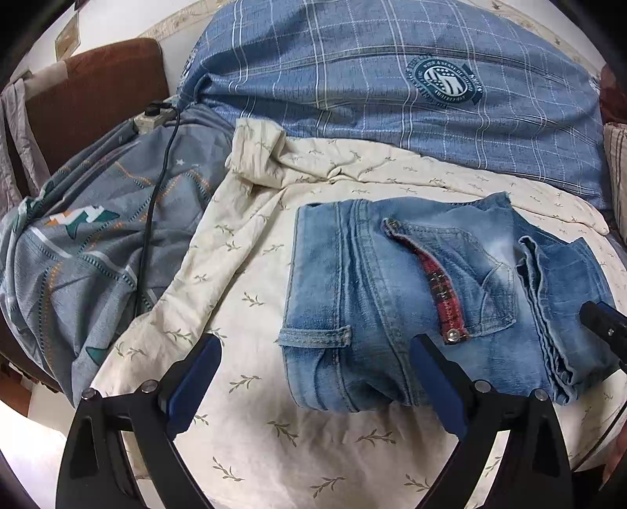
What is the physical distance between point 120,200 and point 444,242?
0.36 meters

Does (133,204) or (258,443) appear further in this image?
(133,204)

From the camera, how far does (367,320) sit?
153mm

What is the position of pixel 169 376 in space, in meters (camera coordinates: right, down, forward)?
(-0.054, 0.040, 0.072)

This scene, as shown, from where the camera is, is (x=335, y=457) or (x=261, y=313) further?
(x=261, y=313)

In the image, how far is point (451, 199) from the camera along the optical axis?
0.976 feet

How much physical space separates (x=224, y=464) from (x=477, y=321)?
8.33 inches

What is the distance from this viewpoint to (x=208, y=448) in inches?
5.15

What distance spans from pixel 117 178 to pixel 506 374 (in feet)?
1.52

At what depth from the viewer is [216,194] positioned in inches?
11.17

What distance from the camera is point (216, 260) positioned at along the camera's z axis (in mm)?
245

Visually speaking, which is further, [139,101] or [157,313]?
[139,101]

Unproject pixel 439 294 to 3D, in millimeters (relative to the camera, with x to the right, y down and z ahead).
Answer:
(90, 18, 153)

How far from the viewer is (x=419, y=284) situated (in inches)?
6.44

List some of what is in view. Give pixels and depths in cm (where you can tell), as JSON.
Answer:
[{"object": "black cable", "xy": [151, 207]}, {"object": "cream bed sheet", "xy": [243, 431], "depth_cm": 14.3}, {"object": "brown headboard", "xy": [98, 102]}, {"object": "power strip", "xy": [151, 120], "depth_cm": 33.3}, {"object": "grey patterned cover", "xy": [78, 255]}, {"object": "jeans", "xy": [392, 294], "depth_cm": 16.2}]

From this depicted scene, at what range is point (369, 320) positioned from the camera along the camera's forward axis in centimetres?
15.3

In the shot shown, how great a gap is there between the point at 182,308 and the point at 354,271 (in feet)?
0.51

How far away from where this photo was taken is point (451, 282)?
15.5 centimetres
